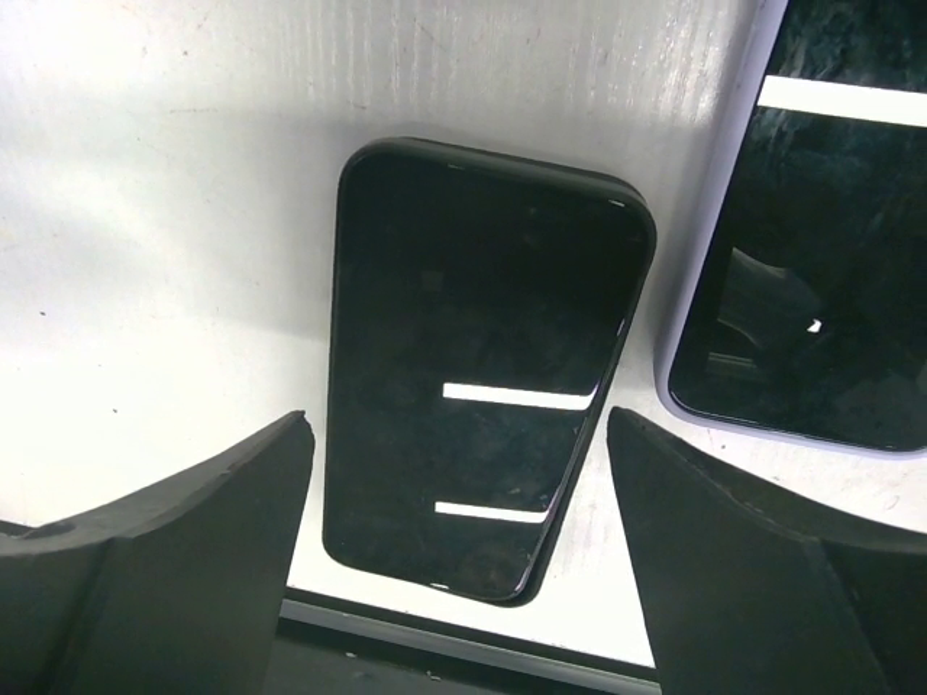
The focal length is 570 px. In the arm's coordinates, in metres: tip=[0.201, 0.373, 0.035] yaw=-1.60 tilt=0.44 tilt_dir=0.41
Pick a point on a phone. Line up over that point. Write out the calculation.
Phone: pixel (490, 271)
Spot straight below the gripper: (467, 401)
Gap right in the image ≈ 0.006 m
Gap up in the image ≈ 0.039 m
Image right, in the arm's axes = (cos(yaw), sin(yaw)) = (cos(-1.60), sin(-1.60)) = (-0.029, -1.000)
Image up, in the arm's axes = (-sin(yaw), cos(yaw)) = (1.000, -0.029)
Move = gap right * image right + gap up * image up = 0.006 * (-0.029, -1.000) + 0.039 * (1.000, -0.029) = (0.039, -0.007) m
Goal = tip + move = (0.201, 0.373) + (0.039, -0.007) = (0.240, 0.366) m
Length of the move = sqrt(0.039^2 + (-0.007)^2) = 0.040 m
Lined up before moving (within 0.02 m)? 0.040 >= 0.02, so no
